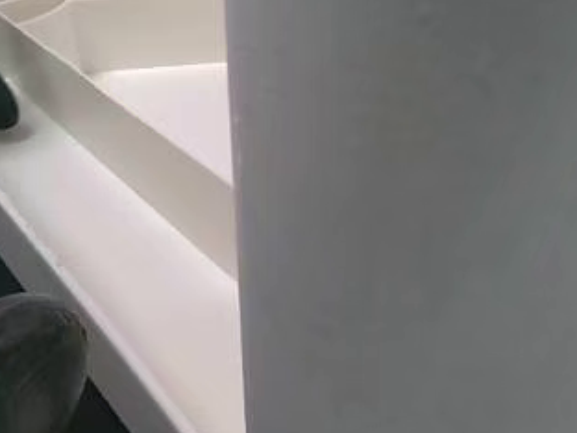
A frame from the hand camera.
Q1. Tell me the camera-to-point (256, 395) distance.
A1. approximately 6.9cm

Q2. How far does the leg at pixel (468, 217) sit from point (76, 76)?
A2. approximately 23.8cm

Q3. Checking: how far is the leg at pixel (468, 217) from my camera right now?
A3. approximately 5.3cm

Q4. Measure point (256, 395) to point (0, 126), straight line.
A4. approximately 24.9cm

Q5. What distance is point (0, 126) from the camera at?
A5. approximately 28.7cm

